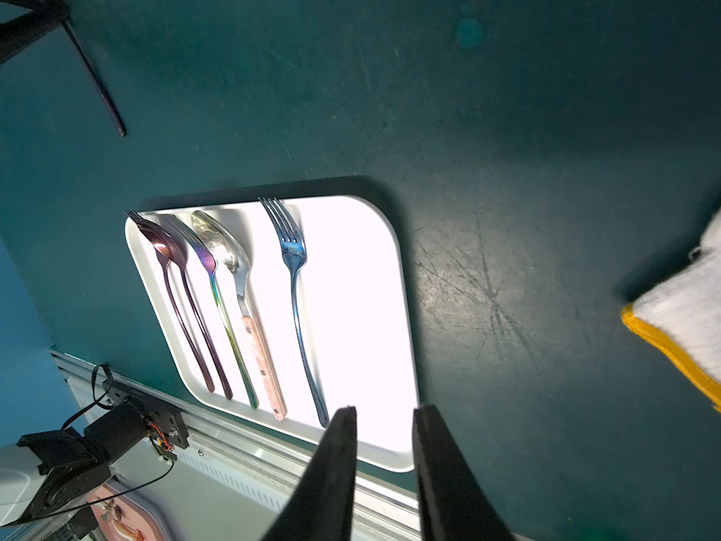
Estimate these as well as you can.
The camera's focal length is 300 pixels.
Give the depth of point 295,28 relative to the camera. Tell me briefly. I'd estimate 181 mm.
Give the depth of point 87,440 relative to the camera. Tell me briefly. I'd estimate 444 mm.
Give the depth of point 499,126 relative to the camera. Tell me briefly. I'd estimate 149 mm.
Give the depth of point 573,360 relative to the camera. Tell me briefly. I'd estimate 171 mm.
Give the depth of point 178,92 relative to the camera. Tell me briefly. I'd estimate 242 mm.
